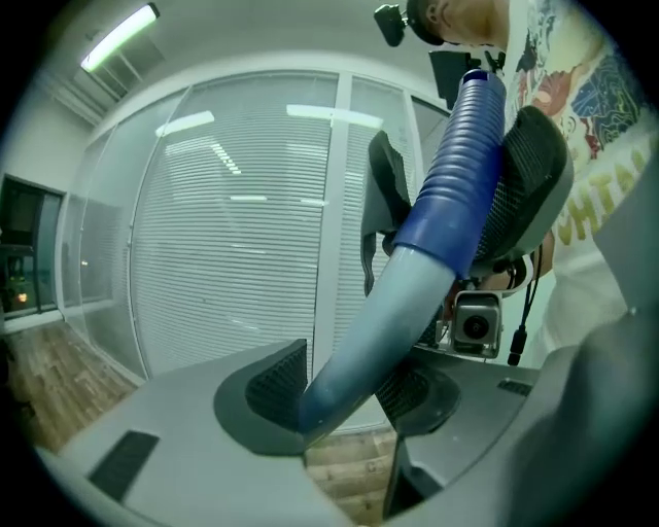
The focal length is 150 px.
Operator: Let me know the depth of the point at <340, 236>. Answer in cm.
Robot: It's roughly 71.9 cm from the lens.
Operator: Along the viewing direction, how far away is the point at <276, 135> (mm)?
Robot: The depth is 682 mm.
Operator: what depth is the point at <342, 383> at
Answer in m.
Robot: Depth: 0.085 m.
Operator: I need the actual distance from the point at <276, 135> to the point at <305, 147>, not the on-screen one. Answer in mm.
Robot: ~190 mm
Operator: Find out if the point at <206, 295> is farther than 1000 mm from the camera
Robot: No
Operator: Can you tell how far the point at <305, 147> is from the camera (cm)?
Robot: That's 70.3 cm.
